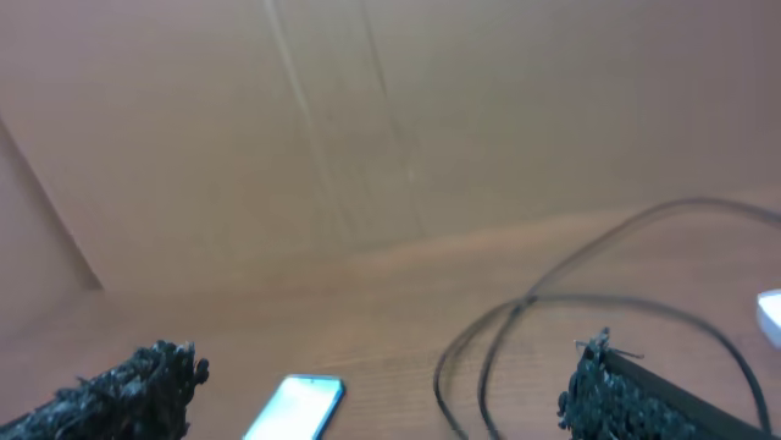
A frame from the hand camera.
Prompt: how far r the fingers from the small white connector
Response: about 0.358 metres

Prompt: How big is the sideways gap from the hand to the phone, and which way?
Response: left 0.086 metres

Prompt: Report the phone's offset above or below the gripper's aim line in the gripper's frame.
Response: down 0.246 metres

Prompt: tcp to the phone along the approach axis, how far
Response: about 0.182 metres

